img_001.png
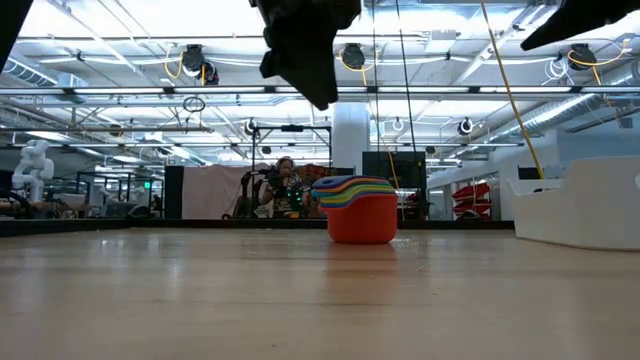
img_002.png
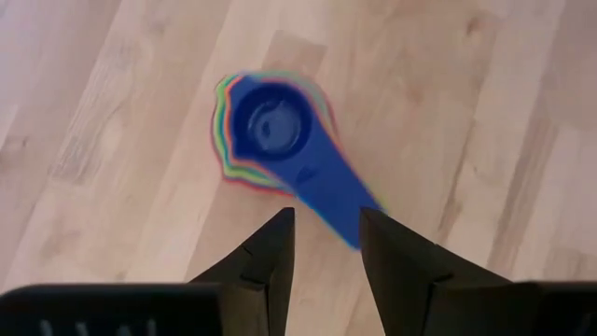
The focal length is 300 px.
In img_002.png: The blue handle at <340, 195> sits 186 millimeters from the camera.
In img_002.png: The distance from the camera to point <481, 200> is 253 millimeters.
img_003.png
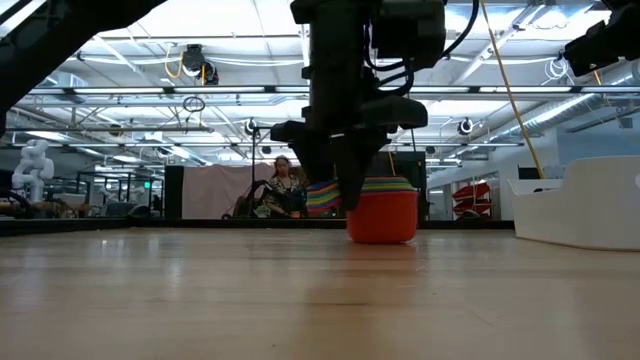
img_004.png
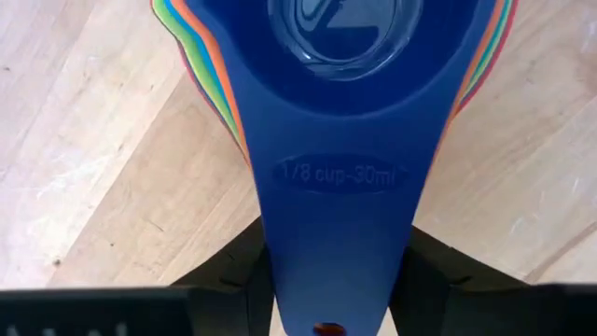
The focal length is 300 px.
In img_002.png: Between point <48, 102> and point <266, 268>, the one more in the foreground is point <266, 268>.
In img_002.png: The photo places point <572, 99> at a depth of 260 millimeters.
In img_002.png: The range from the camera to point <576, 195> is 253 millimeters.
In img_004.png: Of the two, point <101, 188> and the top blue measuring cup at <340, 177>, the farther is point <101, 188>.
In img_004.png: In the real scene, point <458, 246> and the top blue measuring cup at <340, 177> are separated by 114 millimeters, point to point.
